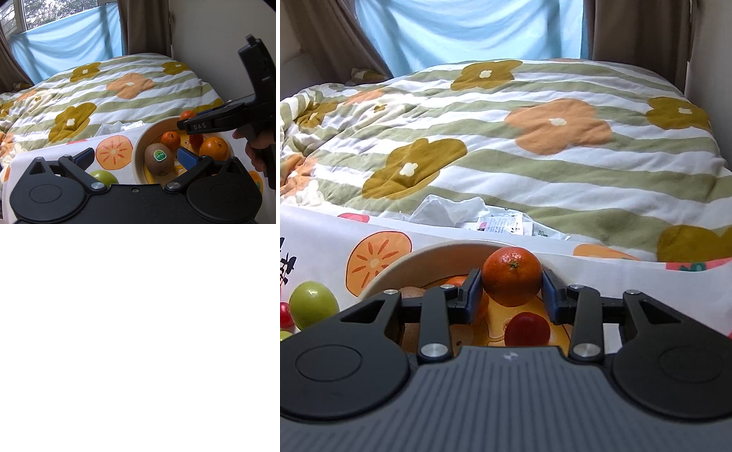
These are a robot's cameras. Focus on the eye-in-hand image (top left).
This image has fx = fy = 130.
dist the small mandarin seen at (170, 139) to the larger orange seen at (214, 147)?
(A) 8.4 centimetres (B) 4.4 centimetres
Answer:
A
How wide must the gripper open to fit around the kiwi seen at (159, 159)?
(A) 1.8 centimetres (B) 4.9 centimetres (C) 2.9 centimetres
Answer:
B
The flower-print duvet seen at (120, 89) is how far from the red tomato seen at (196, 139)?
(A) 108.7 centimetres (B) 58.3 centimetres
Answer:
B
What is the depth value of the small mandarin seen at (170, 139)?
(A) 13.4 centimetres (B) 23.5 centimetres
Answer:
B
